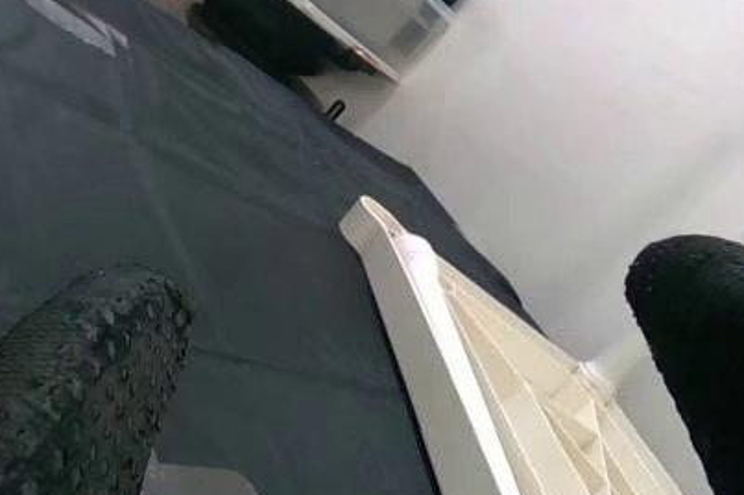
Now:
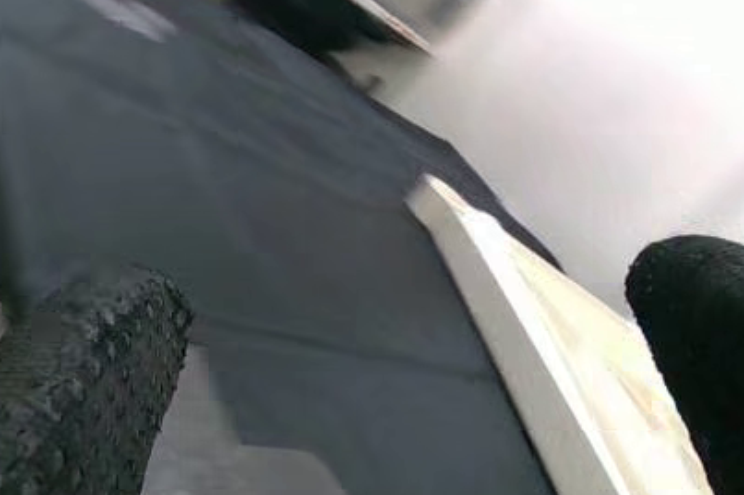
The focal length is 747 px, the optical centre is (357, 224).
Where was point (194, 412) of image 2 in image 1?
hidden
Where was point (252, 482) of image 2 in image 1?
out of view
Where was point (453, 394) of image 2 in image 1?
[394, 419]
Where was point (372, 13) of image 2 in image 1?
[337, 39]
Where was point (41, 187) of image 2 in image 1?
out of view
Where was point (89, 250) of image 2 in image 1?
[20, 261]
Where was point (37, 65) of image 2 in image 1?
out of view
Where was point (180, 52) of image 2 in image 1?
[136, 68]
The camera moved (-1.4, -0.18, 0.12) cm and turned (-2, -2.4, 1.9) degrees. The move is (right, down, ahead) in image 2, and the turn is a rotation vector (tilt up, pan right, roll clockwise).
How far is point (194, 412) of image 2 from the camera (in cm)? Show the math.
Match in image 1: hidden, so can't triangulate
Depth ≈ 29.4 cm
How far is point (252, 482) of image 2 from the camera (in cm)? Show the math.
Match in image 1: out of view, so can't triangulate
Depth ≈ 28.4 cm
